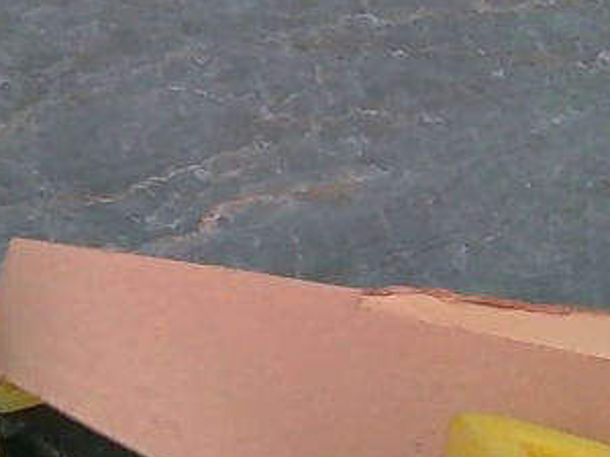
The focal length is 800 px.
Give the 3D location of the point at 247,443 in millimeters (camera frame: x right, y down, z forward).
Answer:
(-10, 36, 138)

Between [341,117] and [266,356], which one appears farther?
[341,117]

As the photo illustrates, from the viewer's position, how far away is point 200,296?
15.9 cm

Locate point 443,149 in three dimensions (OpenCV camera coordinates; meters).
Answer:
(0.070, -0.041, 0.416)

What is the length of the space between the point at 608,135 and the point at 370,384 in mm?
326

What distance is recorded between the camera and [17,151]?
443 mm

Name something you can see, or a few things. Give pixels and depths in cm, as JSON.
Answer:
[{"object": "raised panel", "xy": [307, 402], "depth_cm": 13.1}]

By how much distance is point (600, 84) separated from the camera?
0.418 metres

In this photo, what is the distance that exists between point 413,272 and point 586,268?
7.9 centimetres

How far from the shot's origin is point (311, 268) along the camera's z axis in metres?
0.405

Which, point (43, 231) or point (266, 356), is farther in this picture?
point (43, 231)

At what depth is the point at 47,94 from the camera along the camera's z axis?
17.80 inches

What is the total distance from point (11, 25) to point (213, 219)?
0.187 meters

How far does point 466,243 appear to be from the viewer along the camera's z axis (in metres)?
0.401

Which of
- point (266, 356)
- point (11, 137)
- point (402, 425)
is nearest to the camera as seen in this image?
point (402, 425)

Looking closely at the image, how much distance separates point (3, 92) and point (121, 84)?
75 mm

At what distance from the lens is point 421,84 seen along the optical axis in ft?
1.406

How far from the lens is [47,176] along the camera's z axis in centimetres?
43.6
